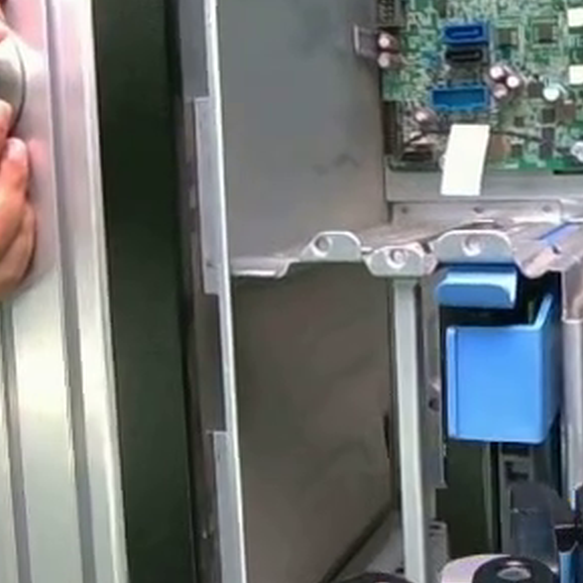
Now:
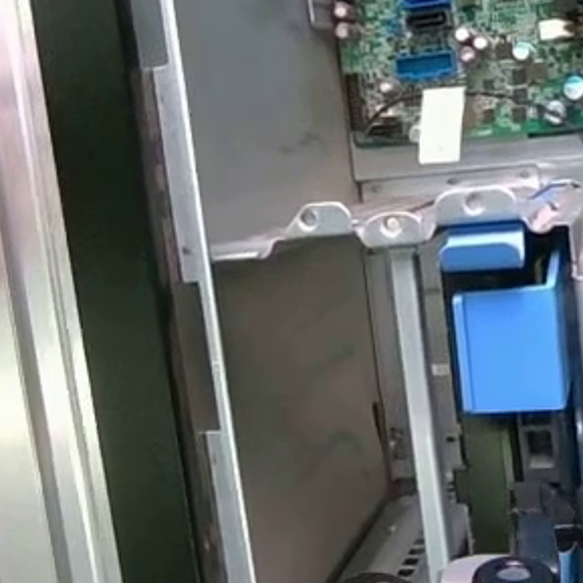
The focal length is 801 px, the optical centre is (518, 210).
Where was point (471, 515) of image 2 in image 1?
[449, 534]
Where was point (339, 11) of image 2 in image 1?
[383, 41]
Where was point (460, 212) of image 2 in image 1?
[459, 252]
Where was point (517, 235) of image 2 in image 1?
[510, 277]
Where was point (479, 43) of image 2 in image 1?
[511, 81]
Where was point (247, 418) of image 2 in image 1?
[253, 421]
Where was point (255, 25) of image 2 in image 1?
[300, 52]
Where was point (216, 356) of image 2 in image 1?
[228, 362]
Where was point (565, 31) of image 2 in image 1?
out of view
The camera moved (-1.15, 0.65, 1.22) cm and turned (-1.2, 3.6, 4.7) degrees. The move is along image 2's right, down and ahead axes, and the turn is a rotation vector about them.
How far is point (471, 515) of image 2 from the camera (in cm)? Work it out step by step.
In image 1: (449, 534)
Lens distortion: small
Corrected for the turn = (449, 534) rotated by (1.2, -3.6, -4.7) degrees = (425, 523)
Disparity in x = 425 − 471 = -46 px
Pixels from centre = 425 − 518 = -93 px
Depth = (focal length × move right − pixels from centre × move ahead) ÷ disparity = (801 × (-1.15) − (-93) × 1.22) ÷ (-46) = (-921.15 − (-113.46)) ÷ (-46) = -807.69 ÷ (-46) = 17.6 cm
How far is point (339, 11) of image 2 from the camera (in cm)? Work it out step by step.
In image 1: (383, 41)
Lens distortion: small
Corrected for the turn = (383, 41) rotated by (1.2, -3.6, -4.7) degrees = (316, 35)
Disparity in y = 35 − 11 = 24 px
Pixels from centre = 35 − 210 = -175 px
Depth = (focal length × move down − pixels from centre × move ahead) ÷ disparity = (801 × 0.65 − (-175) × 1.22) ÷ 24 = (520.65 − (-213.5)) ÷ 24 = 734.15 ÷ 24 = 30.6 cm
